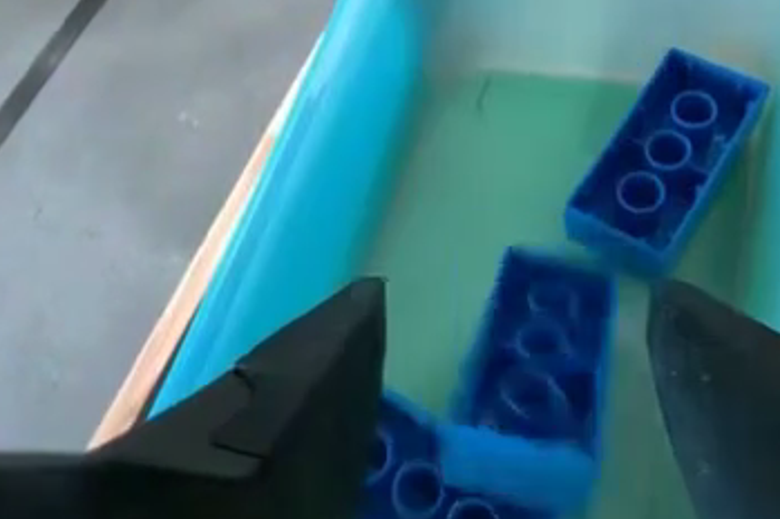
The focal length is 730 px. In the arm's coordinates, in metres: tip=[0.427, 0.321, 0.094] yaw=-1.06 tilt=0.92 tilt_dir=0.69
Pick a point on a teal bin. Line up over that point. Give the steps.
Teal bin: at (515, 7)
Going straight down, the gripper lands at: (578, 429)
Error right in the image ≈ -0.009 m
Error up in the image ≈ 0.139 m
Image right, in the arm's axes = (cos(yaw), sin(yaw)) = (cos(-1.06), sin(-1.06)) = (0.489, -0.872)
Image up, in the arm's axes = (-sin(yaw), cos(yaw)) = (0.872, 0.489)
Move = error right × image right + error up × image up = -0.009 × (0.489, -0.872) + 0.139 × (0.872, 0.489) = (0.117, 0.076) m
New position = tip + move = (0.427, 0.321) + (0.117, 0.076) = (0.544, 0.397) m
Length of the move = √(0.117² + 0.076²) = 0.140 m
Already lined up (within 0.02 m)? 0.140 ≥ 0.02, so no
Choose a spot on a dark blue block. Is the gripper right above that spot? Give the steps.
Dark blue block: at (519, 437)
Going straight down, the gripper lands at: (578, 429)
Error right in the image ≈ -0.013 m
Error up in the image ≈ -0.001 m
Image right, in the arm's axes = (cos(yaw), sin(yaw)) = (cos(-1.06), sin(-1.06)) = (0.489, -0.872)
Image up, in the arm's axes = (-sin(yaw), cos(yaw)) = (0.872, 0.489)
Move = error right × image right + error up × image up = -0.013 × (0.489, -0.872) + (-0.001) × (0.872, 0.489) = (-0.007, 0.011) m
New position = tip + move = (0.427, 0.321) + (-0.007, 0.011) = (0.420, 0.332) m
Length of the move = √((-0.007)² + 0.011²) = 0.013 m
Lined up (within 0.02 m)? 0.013 < 0.02, so yes
